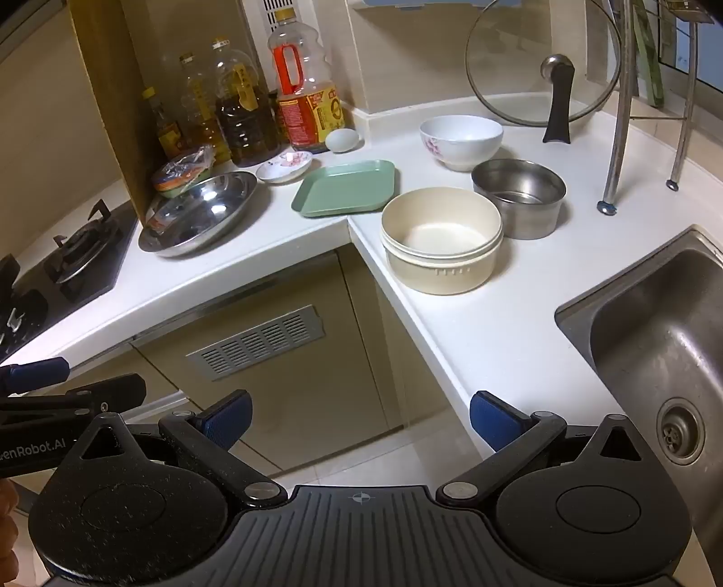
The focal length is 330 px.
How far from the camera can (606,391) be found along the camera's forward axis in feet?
0.69

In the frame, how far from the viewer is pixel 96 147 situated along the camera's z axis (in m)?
0.63

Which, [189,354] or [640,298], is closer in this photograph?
[640,298]

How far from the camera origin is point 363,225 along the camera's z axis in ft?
1.30

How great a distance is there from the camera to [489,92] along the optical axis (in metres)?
0.56

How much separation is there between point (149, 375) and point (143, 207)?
32.7 centimetres

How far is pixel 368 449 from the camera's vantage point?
102.1 cm

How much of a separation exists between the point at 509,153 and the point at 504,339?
0.39m

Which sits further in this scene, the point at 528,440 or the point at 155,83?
the point at 155,83

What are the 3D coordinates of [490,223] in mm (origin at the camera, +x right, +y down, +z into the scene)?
(130, -89, 315)

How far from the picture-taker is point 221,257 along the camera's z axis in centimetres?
41.4

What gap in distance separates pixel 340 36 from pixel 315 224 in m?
0.39

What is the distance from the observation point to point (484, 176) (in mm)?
371

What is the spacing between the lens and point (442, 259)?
0.27m

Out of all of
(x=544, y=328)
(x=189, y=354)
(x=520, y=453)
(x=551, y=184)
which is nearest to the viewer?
(x=520, y=453)

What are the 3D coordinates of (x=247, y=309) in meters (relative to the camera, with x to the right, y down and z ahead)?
(-0.166, -0.005, 0.482)

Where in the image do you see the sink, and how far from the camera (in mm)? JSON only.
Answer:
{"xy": [642, 343], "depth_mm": 300}

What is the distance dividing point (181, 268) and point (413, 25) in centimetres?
55.2
